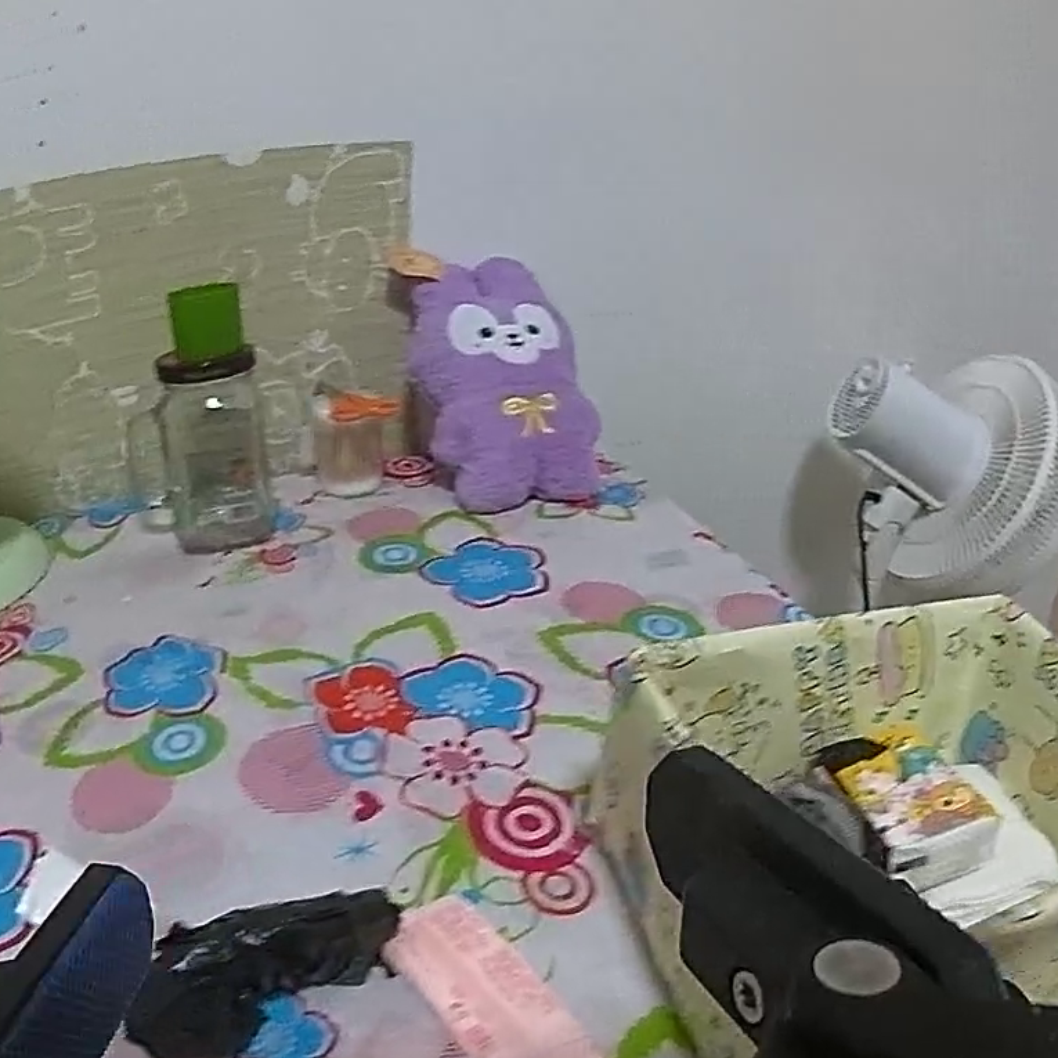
If the picture were mirrored top-to-bottom, would the purple plush then sit nearer the top edge than the cartoon tissue pack?
no
Suppose a life-size photo of the pink packet at 498,1001 is scaled to the real-world size of the purple plush. Does it get reduced?
no
To have a horizontal scan of the image reach the green lid before the purple plush, should it begin at the right or left edge?
left
If this photo is mirrored horizontally, which side of the pink packet at 498,1001 will the green lid be on, left or right?
right
Measuring horizontal pixel position from the image's left edge, is the white floor fan nearer to that edge than the purple plush?
no
If the two objects were slid sideways until they lined up along the camera's line of sight, which would be blocked from view, the white floor fan or the pink packet at 498,1001?
the white floor fan
